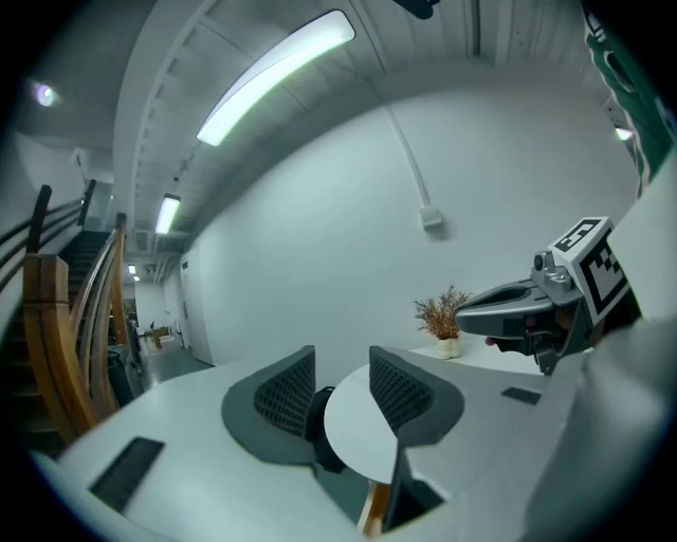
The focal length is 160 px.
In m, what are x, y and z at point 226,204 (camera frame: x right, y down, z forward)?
(-1.362, -0.767, 1.600)

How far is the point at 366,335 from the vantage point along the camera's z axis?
2.743 feet

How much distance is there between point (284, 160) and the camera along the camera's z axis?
1151 millimetres

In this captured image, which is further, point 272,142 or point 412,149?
point 272,142

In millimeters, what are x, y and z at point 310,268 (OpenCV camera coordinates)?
(-195, -4, 1010)

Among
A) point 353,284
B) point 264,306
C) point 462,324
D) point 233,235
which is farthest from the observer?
point 233,235

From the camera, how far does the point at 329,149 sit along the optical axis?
947mm

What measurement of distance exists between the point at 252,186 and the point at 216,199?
966 millimetres

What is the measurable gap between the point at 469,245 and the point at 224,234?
218.9 centimetres

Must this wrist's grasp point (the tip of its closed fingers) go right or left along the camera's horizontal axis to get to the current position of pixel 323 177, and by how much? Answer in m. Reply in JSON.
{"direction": "left", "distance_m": 0.126}

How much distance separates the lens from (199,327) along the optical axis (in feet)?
6.921

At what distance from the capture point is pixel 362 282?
849 millimetres

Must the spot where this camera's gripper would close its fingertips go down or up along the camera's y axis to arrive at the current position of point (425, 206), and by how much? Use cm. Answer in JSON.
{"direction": "up", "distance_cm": 35.1}

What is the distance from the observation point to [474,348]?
499 mm

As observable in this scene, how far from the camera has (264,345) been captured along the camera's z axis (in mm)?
1258

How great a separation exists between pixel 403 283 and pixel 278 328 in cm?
97.8

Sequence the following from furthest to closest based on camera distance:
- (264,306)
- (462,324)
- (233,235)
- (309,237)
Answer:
(233,235), (264,306), (309,237), (462,324)

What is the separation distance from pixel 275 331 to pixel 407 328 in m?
0.989

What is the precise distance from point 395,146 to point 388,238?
543mm

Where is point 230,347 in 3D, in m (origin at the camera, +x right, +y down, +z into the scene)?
(-1.350, 0.961, 1.604)

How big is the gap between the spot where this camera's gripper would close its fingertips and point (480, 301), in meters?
0.161

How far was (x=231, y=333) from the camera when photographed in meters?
1.561

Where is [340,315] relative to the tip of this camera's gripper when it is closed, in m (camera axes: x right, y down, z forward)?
(-0.013, 0.222, 0.803)

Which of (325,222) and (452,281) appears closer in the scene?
(452,281)

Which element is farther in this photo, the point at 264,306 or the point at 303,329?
the point at 264,306

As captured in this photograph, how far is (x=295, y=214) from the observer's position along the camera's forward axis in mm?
1075

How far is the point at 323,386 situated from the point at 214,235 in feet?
7.023
